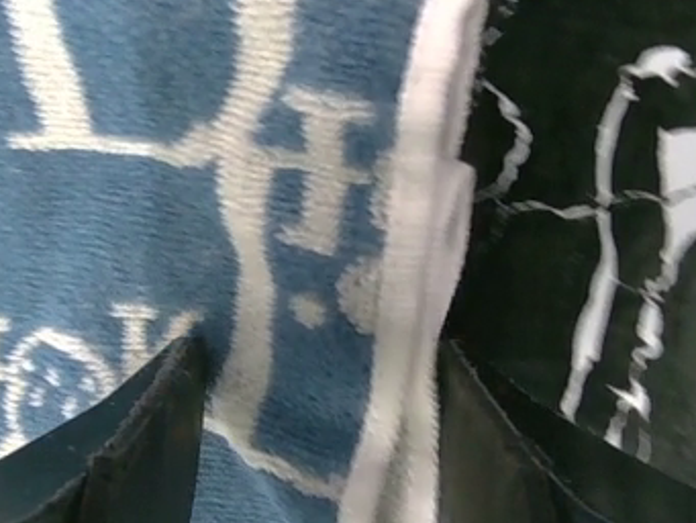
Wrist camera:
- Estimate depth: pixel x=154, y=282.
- 14.1 cm
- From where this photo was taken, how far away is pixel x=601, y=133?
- 13.4 cm
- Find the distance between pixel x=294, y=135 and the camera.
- 12.5 cm
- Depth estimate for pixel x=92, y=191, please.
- 13.8 cm
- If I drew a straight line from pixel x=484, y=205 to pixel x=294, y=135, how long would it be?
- 3.8 cm
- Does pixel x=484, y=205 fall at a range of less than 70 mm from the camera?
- no
